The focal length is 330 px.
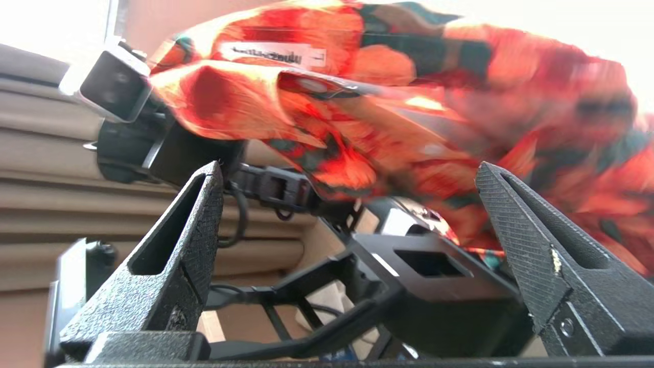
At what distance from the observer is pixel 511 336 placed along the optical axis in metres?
0.494

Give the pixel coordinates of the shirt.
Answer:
(409, 102)

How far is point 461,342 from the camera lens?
18.05 inches

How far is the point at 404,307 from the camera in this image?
40.3cm

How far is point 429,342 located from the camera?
1.420ft

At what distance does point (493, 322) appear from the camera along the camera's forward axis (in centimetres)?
47.7

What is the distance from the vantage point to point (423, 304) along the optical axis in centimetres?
40.4

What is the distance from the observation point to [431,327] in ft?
1.391

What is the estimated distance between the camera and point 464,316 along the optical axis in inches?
17.42
